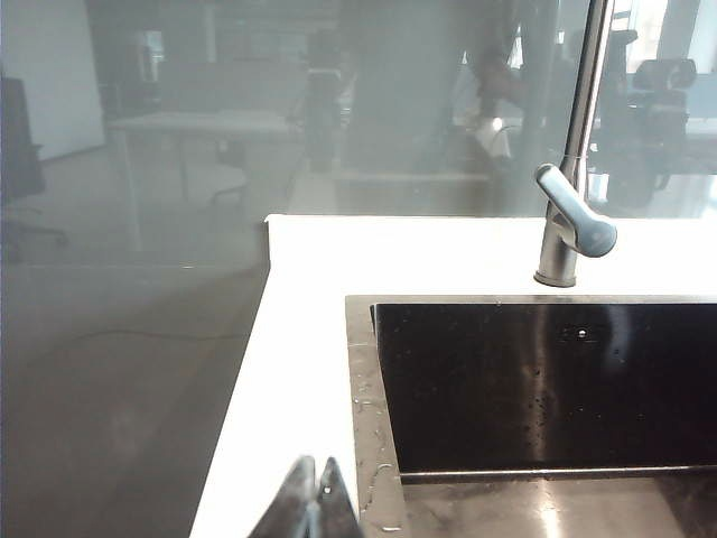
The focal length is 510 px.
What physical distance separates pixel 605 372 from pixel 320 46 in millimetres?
466

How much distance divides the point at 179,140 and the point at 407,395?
38.3 cm

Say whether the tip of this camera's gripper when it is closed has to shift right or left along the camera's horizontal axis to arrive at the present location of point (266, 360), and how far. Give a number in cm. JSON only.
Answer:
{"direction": "left", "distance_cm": 6.9}

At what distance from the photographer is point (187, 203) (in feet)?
2.00

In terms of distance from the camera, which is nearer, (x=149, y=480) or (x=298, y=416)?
(x=298, y=416)

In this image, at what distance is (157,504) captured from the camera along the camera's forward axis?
761 mm

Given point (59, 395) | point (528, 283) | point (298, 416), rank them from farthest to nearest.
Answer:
point (59, 395) → point (528, 283) → point (298, 416)

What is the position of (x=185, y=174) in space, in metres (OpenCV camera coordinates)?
(-0.214, -0.113, 0.598)

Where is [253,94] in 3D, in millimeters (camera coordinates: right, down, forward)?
(-129, -198, 576)

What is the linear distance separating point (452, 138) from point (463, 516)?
16.40 inches

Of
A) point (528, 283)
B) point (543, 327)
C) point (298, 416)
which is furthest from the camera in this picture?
point (528, 283)

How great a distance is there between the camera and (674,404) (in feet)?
1.81

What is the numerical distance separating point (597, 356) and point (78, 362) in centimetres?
63.5

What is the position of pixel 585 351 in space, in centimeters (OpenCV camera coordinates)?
(22.4, 8.3, 52.6)

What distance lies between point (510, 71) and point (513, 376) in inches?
13.51

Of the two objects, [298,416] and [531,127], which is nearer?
[298,416]

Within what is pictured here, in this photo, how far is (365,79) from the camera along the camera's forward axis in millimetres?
580

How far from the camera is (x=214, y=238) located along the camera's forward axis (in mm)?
627

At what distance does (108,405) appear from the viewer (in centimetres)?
69.7

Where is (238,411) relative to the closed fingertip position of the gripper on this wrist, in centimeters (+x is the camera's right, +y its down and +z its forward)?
(-7.4, 5.2, 23.0)

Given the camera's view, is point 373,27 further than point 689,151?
No

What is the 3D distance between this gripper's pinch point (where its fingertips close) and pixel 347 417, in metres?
0.23

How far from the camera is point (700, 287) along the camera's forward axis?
1.940 feet

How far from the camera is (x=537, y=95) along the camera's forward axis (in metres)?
0.60

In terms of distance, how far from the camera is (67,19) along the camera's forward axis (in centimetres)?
53.6

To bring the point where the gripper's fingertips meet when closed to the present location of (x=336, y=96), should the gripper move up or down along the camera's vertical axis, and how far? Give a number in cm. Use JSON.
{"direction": "up", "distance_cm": 23.7}

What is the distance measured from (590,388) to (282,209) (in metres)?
0.40
